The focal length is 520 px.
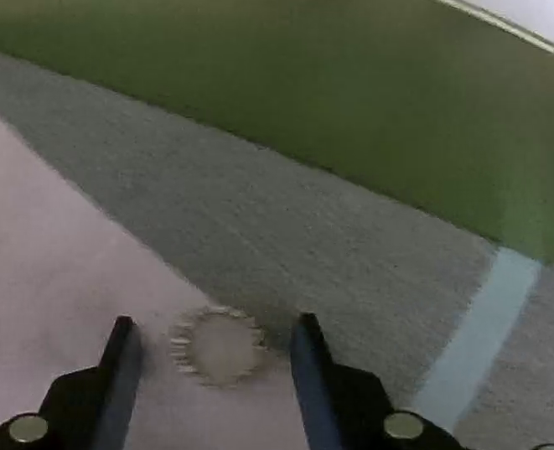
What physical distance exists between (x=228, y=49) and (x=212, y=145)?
0.123 feet

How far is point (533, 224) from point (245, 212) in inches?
3.06

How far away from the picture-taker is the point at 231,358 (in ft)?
0.401

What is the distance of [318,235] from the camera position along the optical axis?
137 mm

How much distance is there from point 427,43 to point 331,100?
0.102 ft

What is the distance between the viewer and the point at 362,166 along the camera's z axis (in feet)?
0.441

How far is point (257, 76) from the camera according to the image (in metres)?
0.117

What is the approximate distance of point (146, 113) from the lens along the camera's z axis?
0.145 m

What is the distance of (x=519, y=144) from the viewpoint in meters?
0.102

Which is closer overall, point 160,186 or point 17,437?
point 17,437

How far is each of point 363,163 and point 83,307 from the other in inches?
3.18

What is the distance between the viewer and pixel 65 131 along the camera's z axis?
0.141 meters

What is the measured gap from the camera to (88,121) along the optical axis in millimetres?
143

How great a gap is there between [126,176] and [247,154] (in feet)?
0.113

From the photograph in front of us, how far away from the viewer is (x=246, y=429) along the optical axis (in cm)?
11.7

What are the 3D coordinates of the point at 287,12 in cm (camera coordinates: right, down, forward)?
(0.3, -4.1, 9.4)

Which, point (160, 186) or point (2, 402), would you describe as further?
point (160, 186)

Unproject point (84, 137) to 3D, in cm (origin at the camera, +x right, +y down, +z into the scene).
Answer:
(-5.5, -2.5, 14.0)

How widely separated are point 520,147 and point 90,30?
0.356 feet

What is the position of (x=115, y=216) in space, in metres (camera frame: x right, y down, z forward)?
(-0.043, -0.002, 0.133)

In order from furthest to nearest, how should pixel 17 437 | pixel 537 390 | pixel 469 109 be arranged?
pixel 537 390
pixel 469 109
pixel 17 437

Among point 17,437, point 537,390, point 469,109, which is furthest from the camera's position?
point 537,390

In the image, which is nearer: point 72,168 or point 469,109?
point 469,109
